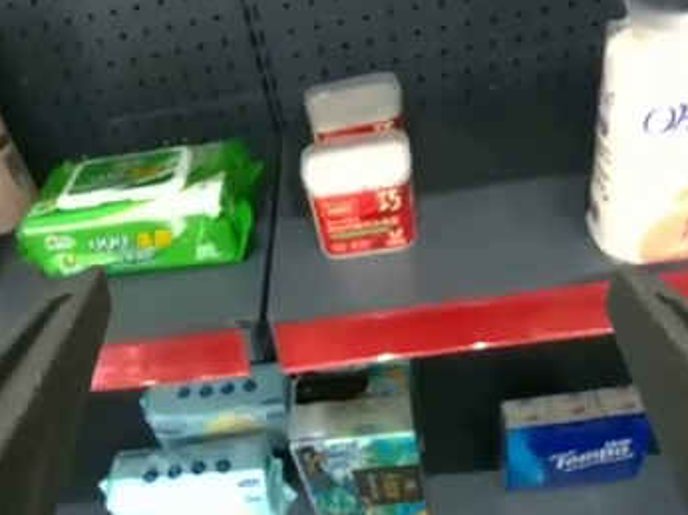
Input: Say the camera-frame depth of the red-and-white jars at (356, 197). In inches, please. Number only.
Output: 19.4
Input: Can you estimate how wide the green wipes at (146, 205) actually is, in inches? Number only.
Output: 4.2
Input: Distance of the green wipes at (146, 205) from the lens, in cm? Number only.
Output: 53.8
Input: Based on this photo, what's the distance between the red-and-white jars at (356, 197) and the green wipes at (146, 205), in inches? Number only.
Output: 7.1
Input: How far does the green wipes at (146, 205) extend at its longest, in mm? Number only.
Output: 199
